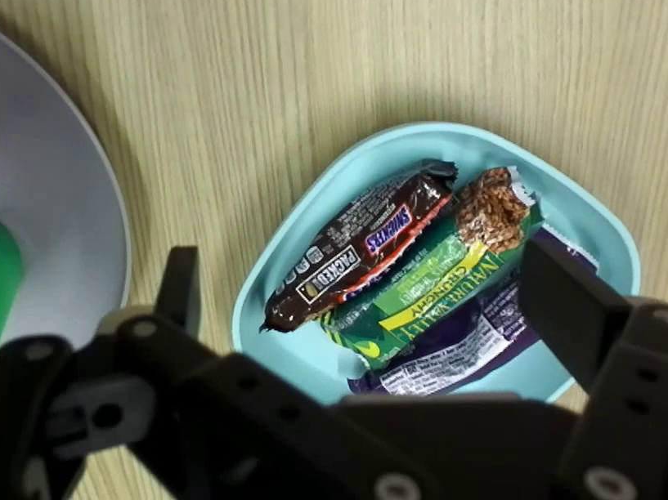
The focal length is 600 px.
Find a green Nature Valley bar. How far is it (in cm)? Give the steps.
Location: (432, 283)
Opposite edges: (352, 350), (530, 187)
Span in the image = √((530 − 352)² + (350 − 187)²) = 241 px
Actual span ≈ 12.3 cm
Distance from the camera = focal length × actual span ÷ span in the image = 600 × 12.3 ÷ 241 = 30.6 cm
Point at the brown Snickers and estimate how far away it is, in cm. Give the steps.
Location: (361, 247)
Opposite edges: (267, 328), (449, 164)
Span in the image = √((449 − 267)² + (328 − 164)²) = 245 px
Actual span ≈ 12.5 cm
Distance from the camera = focal length × actual span ÷ span in the image = 600 × 12.5 ÷ 245 = 30.6 cm
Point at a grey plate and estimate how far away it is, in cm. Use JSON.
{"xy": [62, 181], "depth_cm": 30.5}
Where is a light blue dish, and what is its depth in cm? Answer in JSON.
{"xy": [266, 272], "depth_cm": 32.3}
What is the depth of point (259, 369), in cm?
9.7
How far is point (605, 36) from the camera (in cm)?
27.7
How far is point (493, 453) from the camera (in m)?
0.087
